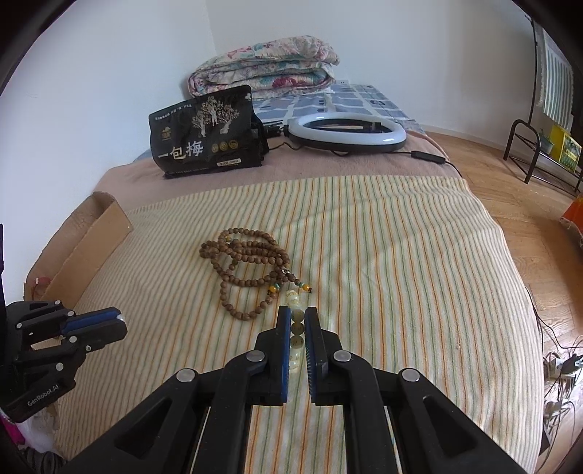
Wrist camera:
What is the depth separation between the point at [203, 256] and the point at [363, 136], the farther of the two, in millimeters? About 94 millimetres.
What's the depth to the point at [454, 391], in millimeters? About 117 millimetres.
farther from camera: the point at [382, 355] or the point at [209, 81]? The point at [209, 81].
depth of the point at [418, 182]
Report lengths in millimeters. About 280 millimetres.
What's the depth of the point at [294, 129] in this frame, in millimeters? About 395 millimetres.
